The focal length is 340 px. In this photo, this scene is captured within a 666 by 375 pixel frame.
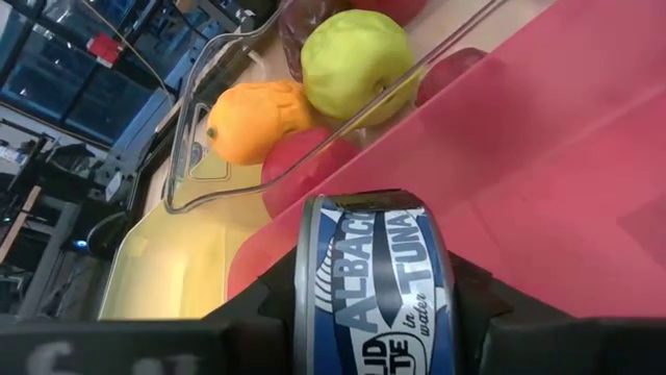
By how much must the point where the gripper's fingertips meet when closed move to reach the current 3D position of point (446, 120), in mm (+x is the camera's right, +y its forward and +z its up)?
(34, 23, 47)

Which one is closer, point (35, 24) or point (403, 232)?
point (403, 232)

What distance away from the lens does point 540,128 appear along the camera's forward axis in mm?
136

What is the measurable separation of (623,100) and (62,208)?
167.68 inches

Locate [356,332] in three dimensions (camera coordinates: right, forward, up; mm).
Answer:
(4, 63, -27)

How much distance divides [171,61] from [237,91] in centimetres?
483.8

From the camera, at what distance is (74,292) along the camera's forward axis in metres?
3.343

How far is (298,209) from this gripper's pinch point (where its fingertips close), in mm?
60

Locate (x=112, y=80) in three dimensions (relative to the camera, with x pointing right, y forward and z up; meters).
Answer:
(-2.948, 4.426, 1.458)

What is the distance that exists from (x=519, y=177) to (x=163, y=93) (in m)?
5.221

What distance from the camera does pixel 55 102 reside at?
4440 mm

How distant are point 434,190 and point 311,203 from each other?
8.9 cm

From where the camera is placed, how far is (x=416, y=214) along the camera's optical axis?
0.080 metres

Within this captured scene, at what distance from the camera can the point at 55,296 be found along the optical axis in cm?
319.9

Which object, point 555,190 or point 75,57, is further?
point 75,57

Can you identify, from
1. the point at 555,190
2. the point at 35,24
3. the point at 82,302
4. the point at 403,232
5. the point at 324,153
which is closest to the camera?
the point at 403,232

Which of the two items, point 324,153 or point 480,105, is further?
point 324,153

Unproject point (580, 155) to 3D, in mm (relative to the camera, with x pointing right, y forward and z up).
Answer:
(105, 142, 15)

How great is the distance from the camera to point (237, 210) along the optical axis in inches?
12.96

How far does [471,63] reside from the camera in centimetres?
15.3

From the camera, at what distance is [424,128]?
134mm

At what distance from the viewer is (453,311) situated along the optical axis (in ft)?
0.229

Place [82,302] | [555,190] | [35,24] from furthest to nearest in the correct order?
1. [35,24]
2. [82,302]
3. [555,190]

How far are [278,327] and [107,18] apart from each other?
195.23 inches

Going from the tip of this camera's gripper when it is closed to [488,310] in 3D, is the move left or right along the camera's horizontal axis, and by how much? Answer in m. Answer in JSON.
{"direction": "right", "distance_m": 0.018}

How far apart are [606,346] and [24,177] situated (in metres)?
4.461

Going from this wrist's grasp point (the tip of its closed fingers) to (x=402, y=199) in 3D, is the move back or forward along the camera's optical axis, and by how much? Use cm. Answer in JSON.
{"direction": "back", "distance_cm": 2.3}
